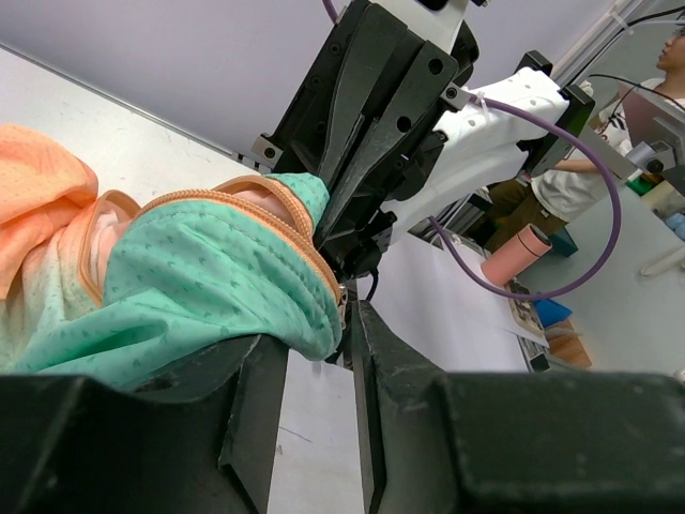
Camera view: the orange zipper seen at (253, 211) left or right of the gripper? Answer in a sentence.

Aligning the TCP with the orange zipper seen at (253, 211) requires a shift to the left.

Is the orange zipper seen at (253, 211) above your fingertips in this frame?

Yes.

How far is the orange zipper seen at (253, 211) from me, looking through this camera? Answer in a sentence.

The z-distance from the camera to the orange zipper seen at (253, 211) is 138 millimetres.

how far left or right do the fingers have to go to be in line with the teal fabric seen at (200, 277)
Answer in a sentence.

Relative to the jaws, the side-to-side position of the teal fabric seen at (200, 277) is 33 millimetres to the left.

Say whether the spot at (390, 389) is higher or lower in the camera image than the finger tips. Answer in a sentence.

In the camera image, the spot at (390, 389) appears lower than the finger tips.

